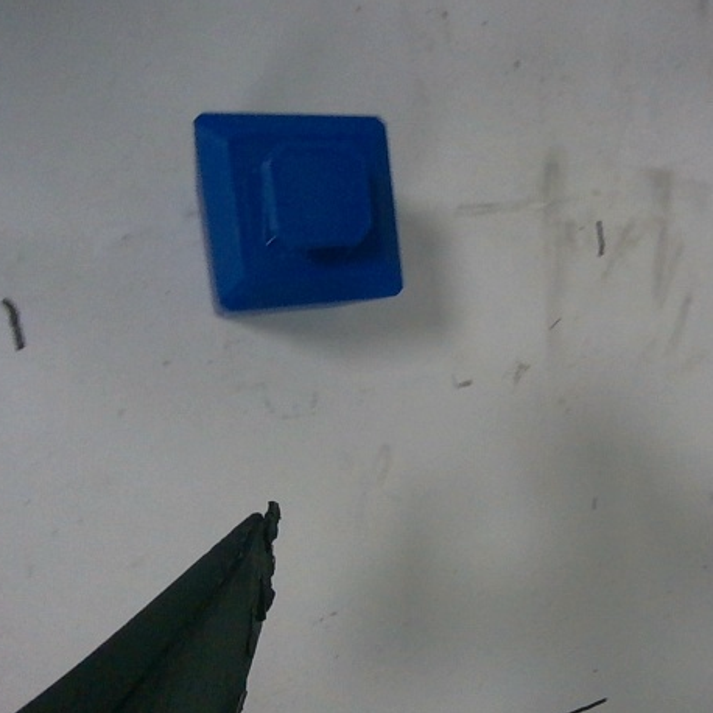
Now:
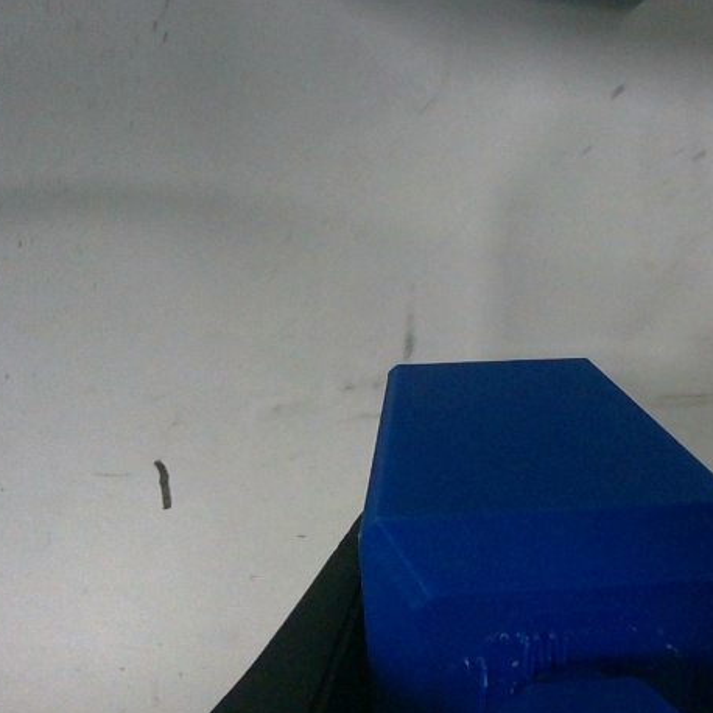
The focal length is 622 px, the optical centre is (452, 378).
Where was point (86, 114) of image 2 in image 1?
out of view
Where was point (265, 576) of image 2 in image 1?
[133, 411]
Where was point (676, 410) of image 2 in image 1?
[473, 217]
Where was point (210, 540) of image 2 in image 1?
[71, 380]
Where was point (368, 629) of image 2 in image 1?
on the gripper
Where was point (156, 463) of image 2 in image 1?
[2, 302]
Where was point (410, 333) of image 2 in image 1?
hidden
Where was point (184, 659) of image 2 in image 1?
[55, 517]
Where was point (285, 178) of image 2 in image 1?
[104, 24]
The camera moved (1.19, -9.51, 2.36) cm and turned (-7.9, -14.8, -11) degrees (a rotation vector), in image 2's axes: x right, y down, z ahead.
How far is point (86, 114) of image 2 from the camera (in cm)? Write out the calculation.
Same point in image 1: out of view, so can't triangulate
Depth ≈ 15.7 cm
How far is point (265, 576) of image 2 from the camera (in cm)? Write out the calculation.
Same point in image 1: (133, 411)
Lens distortion: small
Without the rotation = (133, 411) rotated by (7.9, 14.8, 11) degrees = (321, 284)
Disparity in y = 284 - 576 = -292 px
Pixels from centre = 284 - 378 = -94 px
Depth = (focal length · move down - pixels from centre · move ahead) / disparity = (622 · (-9.51) - (-94) · 2.36) / (-292) = (-5915.22 - (-221.84)) / (-292) = -5693.38 / (-292) = 19.5 cm
